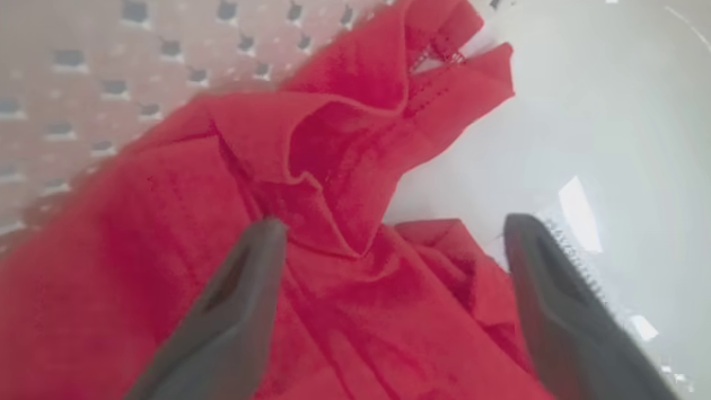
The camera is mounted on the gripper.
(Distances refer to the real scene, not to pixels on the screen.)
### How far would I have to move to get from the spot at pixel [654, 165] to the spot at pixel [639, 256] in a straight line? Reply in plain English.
Roughly 3.9 cm in a straight line.

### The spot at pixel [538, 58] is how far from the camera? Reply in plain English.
Maybe 21.8 cm.

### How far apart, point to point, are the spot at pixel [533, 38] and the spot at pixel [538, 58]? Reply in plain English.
Somewhere around 0.8 cm.

